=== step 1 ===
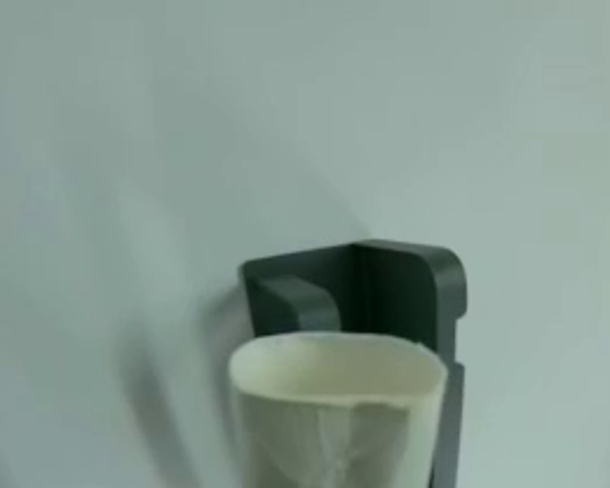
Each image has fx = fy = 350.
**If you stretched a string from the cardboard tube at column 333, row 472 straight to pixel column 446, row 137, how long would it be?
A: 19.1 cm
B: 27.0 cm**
B

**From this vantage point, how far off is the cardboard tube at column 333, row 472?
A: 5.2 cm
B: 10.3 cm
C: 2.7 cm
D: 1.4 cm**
A

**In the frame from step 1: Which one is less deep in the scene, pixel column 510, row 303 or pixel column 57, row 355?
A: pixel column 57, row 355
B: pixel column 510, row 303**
A

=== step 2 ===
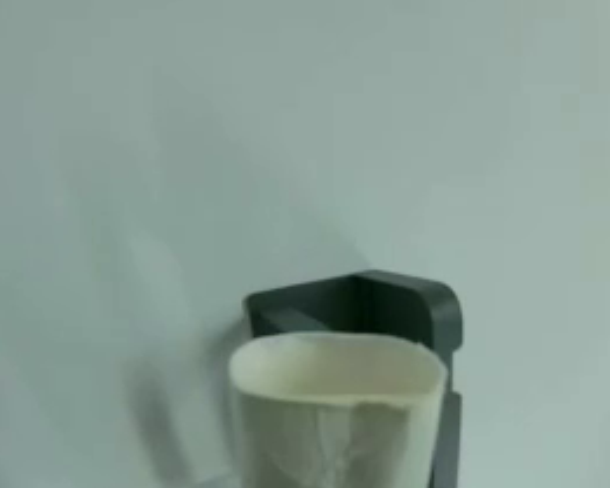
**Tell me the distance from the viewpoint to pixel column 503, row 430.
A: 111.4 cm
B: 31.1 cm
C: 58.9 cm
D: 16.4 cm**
B

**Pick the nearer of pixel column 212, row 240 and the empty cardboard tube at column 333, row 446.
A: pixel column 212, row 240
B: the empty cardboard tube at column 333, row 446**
B

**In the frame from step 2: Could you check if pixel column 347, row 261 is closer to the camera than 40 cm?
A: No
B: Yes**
B

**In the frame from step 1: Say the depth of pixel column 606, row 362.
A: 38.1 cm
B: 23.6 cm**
A

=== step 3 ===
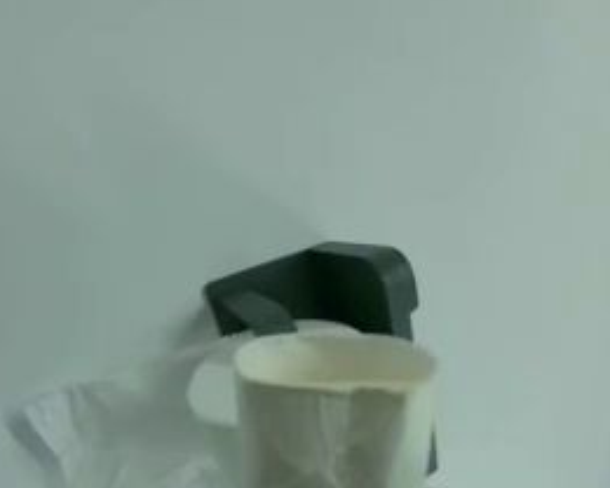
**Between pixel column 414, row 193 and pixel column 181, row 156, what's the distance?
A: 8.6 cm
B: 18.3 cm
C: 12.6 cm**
B

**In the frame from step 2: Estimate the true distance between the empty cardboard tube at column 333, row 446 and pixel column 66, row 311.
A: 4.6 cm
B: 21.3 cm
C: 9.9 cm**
B

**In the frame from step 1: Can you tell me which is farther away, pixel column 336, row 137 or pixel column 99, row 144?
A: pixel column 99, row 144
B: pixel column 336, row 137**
B

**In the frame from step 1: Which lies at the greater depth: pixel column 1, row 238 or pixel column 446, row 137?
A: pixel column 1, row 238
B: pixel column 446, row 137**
B

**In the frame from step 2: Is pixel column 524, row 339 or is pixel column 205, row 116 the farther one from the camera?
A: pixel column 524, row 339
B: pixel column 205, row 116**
A

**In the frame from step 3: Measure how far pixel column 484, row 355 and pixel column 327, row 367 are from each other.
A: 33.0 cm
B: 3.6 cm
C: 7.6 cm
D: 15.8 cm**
A

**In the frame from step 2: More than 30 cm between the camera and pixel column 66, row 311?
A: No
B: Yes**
A

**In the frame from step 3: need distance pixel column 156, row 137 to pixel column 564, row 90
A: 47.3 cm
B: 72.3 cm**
A

